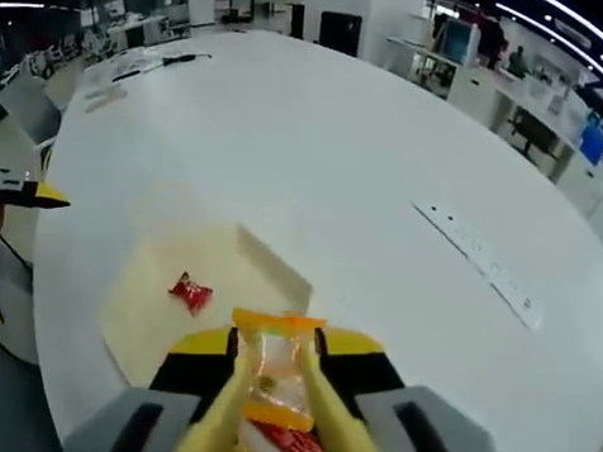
From the viewpoint of this photo, pixel column 470, row 398 is 8.3 inches away.
When pixel column 485, row 118 and pixel column 150, row 210 are compared by distance to the camera, the closer is pixel column 150, row 210.
The Euclidean distance from pixel column 436, row 270 to pixel column 485, row 118 measures 82.4 inches.
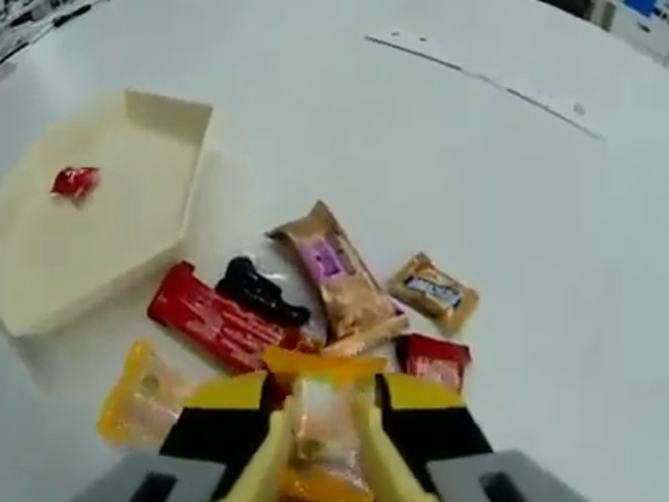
From the viewpoint of this photo, pixel column 101, row 191 is 8.4 inches away.
When pixel column 179, row 35 and pixel column 252, row 173 are compared by distance to the camera, the closer is pixel column 252, row 173.
The Euclidean distance from pixel column 429, row 141 to pixel column 101, row 191 measures 9.8 inches.
